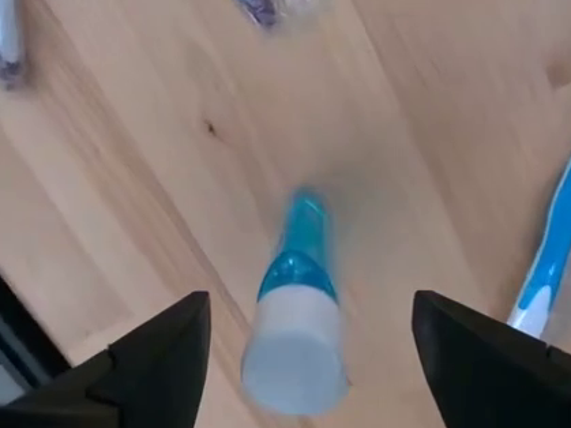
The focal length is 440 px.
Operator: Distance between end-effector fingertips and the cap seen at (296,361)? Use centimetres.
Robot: 2.0
